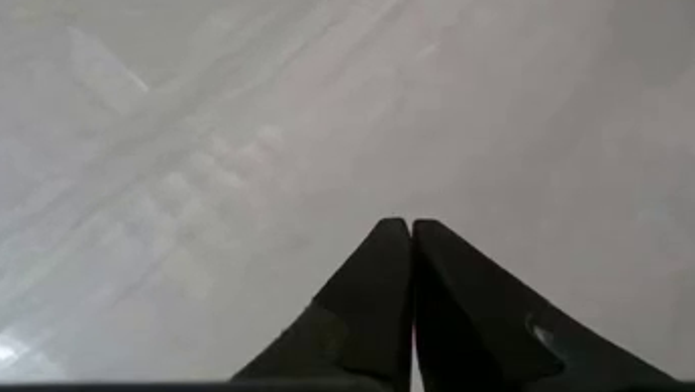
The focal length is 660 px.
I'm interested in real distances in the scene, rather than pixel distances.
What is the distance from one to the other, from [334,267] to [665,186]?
203mm

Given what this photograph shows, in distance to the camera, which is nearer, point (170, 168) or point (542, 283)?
point (170, 168)

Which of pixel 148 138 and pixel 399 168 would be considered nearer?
pixel 148 138

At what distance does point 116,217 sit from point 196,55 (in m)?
0.079

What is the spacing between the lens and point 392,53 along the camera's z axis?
0.312 metres

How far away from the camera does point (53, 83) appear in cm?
23.8

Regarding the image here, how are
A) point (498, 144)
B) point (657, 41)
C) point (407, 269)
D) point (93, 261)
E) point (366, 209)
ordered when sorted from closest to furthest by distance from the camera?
point (407, 269)
point (93, 261)
point (366, 209)
point (498, 144)
point (657, 41)

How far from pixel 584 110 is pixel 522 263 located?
110 mm

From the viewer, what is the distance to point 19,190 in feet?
0.717

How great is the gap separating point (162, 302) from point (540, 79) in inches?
8.97

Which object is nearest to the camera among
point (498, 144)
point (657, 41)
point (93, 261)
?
point (93, 261)

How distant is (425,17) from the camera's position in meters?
0.332

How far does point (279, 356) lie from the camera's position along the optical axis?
0.065m

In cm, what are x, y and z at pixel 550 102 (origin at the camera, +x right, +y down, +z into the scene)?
(10.7, -5.0, 34.2)

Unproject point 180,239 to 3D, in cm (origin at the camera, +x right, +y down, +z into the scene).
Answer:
(-5.9, 1.5, 23.4)

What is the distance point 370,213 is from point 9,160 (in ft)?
0.442

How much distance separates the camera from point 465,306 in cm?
7.5

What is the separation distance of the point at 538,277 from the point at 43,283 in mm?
197

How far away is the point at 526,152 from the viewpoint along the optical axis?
31.9 cm

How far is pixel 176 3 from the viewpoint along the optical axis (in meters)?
0.274

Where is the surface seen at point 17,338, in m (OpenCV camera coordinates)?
(-0.100, 0.043, 0.202)

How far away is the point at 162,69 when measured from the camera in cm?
25.9

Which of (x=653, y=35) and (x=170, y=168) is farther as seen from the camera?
(x=653, y=35)
